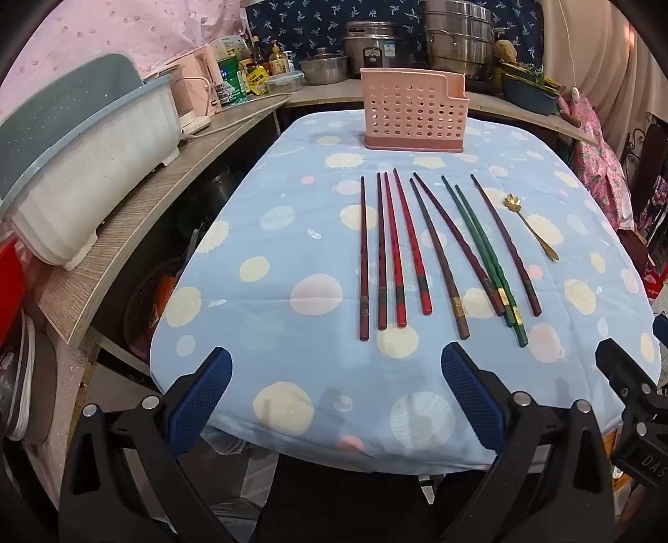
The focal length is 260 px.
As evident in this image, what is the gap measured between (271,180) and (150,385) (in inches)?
17.08

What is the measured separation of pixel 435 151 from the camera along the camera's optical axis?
0.396 metres

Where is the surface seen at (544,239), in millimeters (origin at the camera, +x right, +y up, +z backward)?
(271, 41, -249)

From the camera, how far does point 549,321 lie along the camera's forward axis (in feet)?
0.607

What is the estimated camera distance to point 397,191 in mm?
325

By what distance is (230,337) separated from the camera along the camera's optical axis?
0.219 m

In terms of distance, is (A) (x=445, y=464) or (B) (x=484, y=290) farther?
(B) (x=484, y=290)

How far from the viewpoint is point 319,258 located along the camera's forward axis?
26.6cm

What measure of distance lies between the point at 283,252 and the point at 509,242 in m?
0.262

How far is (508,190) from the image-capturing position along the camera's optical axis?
0.312 meters

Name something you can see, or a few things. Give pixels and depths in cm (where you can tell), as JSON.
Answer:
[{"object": "small gold spoon", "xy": [547, 249], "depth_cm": 23.4}, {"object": "table", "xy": [292, 208], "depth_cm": 32.4}, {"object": "rice cooker", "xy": [371, 46]}, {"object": "pink perforated utensil holder", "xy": [413, 110], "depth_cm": 34.8}]

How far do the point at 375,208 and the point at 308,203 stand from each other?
3.45 inches

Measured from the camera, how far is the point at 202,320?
0.769 feet

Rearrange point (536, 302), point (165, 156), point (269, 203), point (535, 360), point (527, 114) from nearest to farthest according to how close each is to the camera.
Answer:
point (535, 360) < point (536, 302) < point (269, 203) < point (165, 156) < point (527, 114)

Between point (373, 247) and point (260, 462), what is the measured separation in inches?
33.61

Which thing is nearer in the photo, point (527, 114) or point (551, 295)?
point (551, 295)

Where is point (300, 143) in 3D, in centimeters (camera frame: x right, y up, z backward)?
(-6.6, 24.7, -45.4)

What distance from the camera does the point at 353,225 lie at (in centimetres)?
29.1
